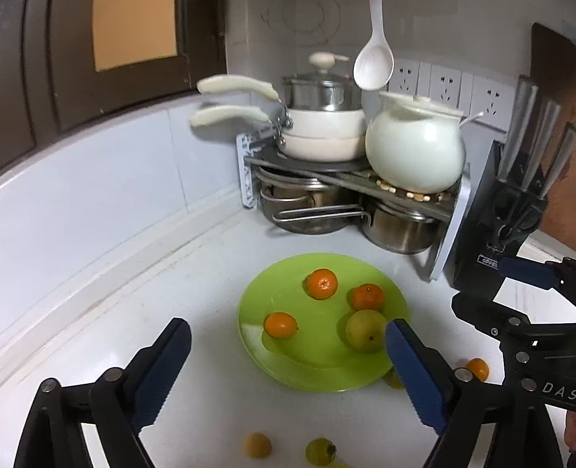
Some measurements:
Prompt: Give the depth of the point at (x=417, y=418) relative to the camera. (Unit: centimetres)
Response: 20.6 cm

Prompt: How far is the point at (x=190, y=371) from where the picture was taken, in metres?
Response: 0.265 m

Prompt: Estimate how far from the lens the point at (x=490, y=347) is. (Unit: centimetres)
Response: 26.2 cm

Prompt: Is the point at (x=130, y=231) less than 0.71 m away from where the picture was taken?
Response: yes

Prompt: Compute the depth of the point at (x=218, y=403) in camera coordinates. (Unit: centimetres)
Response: 23.4 cm

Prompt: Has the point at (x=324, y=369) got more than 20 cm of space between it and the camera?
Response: yes

